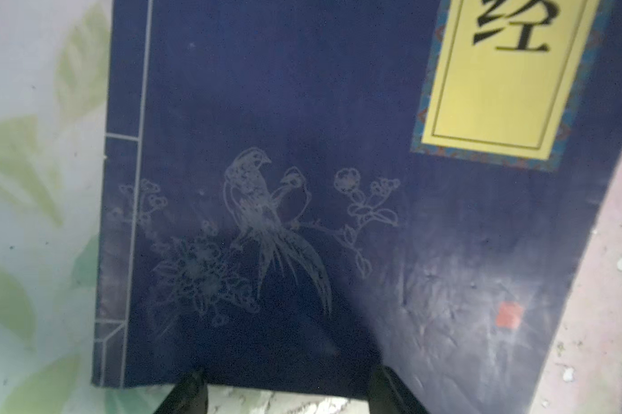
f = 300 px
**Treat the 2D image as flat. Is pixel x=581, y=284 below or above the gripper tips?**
above

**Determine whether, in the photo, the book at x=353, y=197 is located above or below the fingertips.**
above

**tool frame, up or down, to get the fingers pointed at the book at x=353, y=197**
up

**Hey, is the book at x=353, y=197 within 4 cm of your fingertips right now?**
nope

